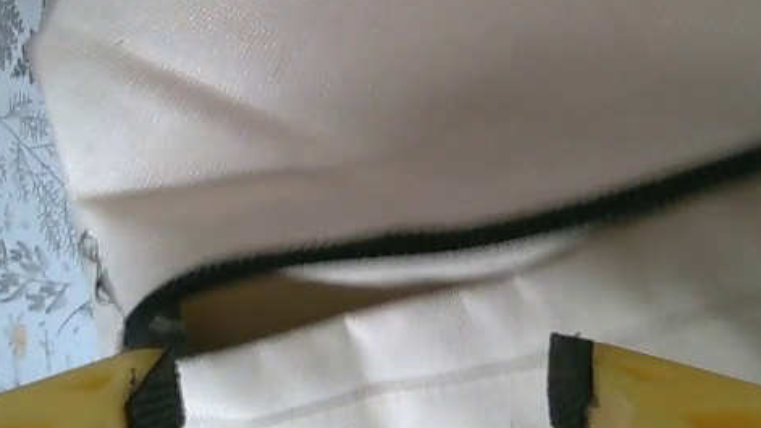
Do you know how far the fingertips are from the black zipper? 0.078 meters
